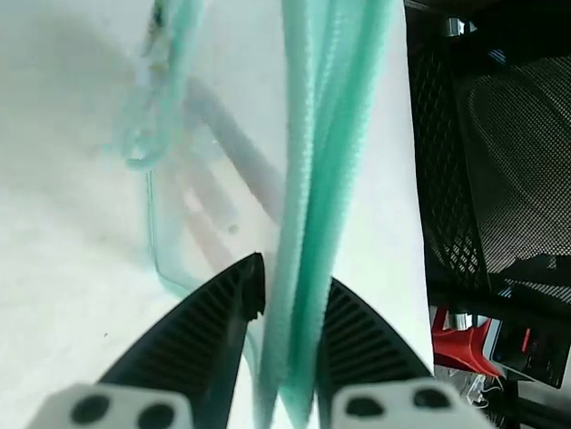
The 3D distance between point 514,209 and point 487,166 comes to 7.1 cm.
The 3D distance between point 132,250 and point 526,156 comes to 51.4 cm.
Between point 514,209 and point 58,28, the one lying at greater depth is point 514,209.
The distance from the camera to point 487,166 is 57.0 cm.
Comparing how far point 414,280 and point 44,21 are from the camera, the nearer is point 44,21.
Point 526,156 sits 54.4 cm from the camera.
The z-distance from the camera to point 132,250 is 26.6 cm.
